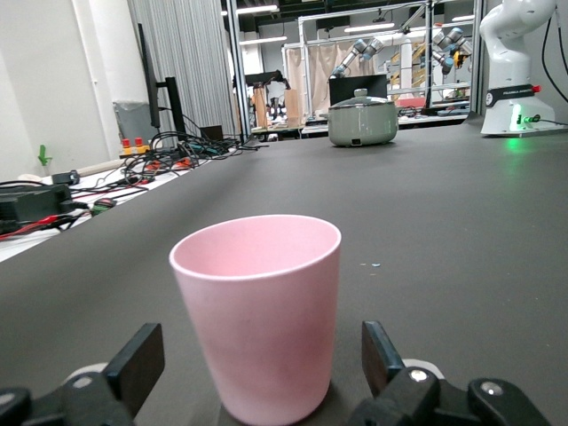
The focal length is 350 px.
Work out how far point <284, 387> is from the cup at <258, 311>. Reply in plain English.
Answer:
Looks like 4.3 cm.
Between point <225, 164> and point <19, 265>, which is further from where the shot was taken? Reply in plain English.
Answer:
Point <225, 164>.
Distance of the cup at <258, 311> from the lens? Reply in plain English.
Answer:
Close to 12.5 cm.
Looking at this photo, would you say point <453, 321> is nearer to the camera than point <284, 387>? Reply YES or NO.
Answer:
NO
